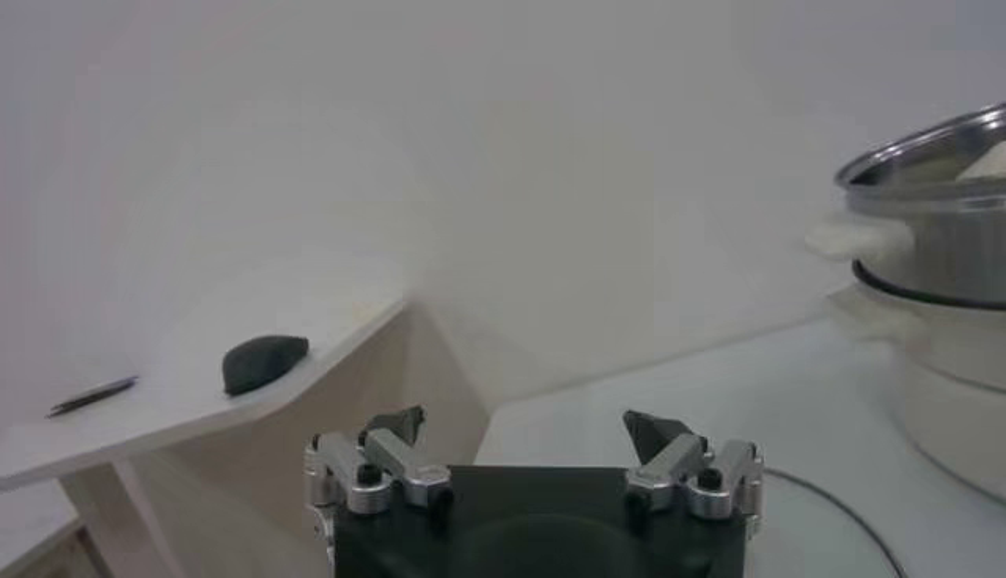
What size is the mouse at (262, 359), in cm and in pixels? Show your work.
Physical size ≈ 9.0 cm
Opposite edges: (224, 379), (305, 338)
Size in pixels = √((305 - 224)² + (379 - 338)²) = 91 px
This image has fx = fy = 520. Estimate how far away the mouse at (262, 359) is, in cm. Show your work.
Depth = focal length × physical size / size in pixels = 520 × 9.0 / 91 = 51.4 cm
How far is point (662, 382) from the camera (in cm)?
65.4
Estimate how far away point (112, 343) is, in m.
0.854
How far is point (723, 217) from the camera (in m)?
0.652
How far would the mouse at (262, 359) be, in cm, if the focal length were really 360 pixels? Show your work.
Depth = focal length × physical size / size in pixels = 360 × 9.0 / 91 = 35.6 cm
